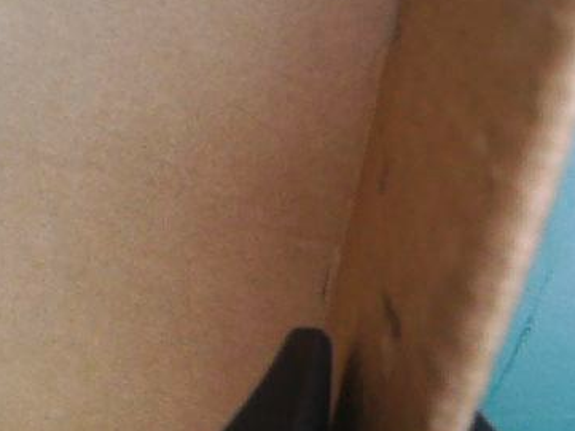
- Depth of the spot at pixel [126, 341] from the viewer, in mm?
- Roughly 187mm
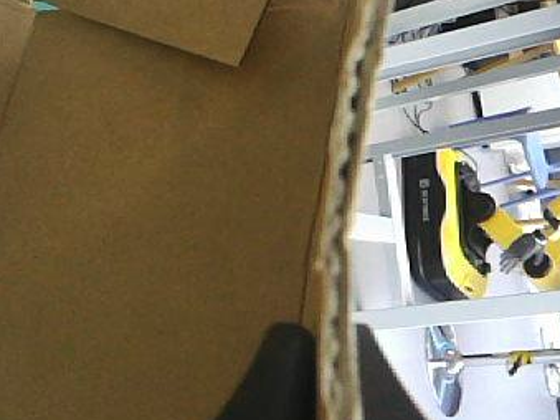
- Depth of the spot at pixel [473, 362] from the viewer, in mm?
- Roughly 4021mm
